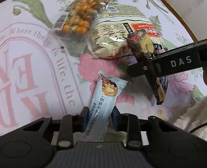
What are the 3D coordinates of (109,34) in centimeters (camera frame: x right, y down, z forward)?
(1.0, -8.5, 19.5)

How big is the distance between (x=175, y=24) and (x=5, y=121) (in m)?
0.541

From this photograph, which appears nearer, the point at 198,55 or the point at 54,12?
the point at 198,55

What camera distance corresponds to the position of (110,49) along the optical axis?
0.642ft

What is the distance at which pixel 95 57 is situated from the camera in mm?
212

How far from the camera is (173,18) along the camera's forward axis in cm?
35.2

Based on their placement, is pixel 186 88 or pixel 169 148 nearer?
pixel 169 148

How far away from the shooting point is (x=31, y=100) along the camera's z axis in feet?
0.548

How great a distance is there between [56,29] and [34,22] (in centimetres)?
8.2

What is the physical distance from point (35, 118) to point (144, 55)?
0.610 ft

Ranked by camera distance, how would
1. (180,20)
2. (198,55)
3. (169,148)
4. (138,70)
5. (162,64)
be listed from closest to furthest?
(169,148), (198,55), (162,64), (138,70), (180,20)

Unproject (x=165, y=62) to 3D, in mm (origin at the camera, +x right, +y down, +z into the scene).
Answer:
(58, -20, 101)

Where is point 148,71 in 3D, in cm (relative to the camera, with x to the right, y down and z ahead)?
(5.6, -1.5, 14.2)

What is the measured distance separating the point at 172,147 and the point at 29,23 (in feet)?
1.043

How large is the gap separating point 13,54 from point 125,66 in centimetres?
22.6

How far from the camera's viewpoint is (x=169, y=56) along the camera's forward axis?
95 millimetres

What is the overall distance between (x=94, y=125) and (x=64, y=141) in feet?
0.248

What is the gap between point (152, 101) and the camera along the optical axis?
0.213 metres

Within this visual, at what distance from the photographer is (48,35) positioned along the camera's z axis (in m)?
0.211

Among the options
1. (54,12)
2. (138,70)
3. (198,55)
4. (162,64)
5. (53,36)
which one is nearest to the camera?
(198,55)

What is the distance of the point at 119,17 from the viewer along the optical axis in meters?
0.216

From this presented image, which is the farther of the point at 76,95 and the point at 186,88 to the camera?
the point at 186,88

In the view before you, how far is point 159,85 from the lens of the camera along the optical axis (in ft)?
0.552
